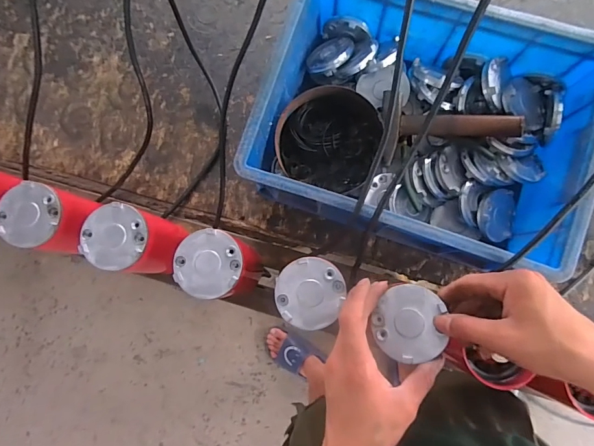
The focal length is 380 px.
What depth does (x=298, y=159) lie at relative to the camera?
0.566 metres

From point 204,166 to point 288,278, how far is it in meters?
0.290

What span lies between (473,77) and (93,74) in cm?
60.5

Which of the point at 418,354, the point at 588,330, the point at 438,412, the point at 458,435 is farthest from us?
the point at 438,412

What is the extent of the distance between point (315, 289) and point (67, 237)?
11.83 inches

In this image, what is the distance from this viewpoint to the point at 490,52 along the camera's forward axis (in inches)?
20.44

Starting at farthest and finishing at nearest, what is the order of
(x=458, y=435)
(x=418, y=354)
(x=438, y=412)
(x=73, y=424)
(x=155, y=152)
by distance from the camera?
1. (x=73, y=424)
2. (x=155, y=152)
3. (x=438, y=412)
4. (x=458, y=435)
5. (x=418, y=354)

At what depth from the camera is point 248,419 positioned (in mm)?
1350

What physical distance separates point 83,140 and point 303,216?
0.392m

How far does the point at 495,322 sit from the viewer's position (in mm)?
325

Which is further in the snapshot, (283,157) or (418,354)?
(283,157)

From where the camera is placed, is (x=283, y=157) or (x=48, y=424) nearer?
(x=283, y=157)

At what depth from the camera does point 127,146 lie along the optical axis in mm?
631

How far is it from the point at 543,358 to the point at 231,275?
29.3cm

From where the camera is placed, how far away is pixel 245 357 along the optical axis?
138.5 centimetres

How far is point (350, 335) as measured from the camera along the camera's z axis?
331mm

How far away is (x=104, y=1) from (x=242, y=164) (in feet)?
1.554

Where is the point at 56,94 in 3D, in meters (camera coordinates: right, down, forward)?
(-0.409, -0.219, 0.654)

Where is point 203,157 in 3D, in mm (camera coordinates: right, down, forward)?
(-151, -105, 617)

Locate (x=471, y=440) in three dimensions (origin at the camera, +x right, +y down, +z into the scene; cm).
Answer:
(19.0, 23.6, 41.7)

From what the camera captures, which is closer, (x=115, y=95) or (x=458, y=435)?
(x=458, y=435)

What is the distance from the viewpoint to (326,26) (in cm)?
57.7

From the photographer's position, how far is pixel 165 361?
1.400 meters
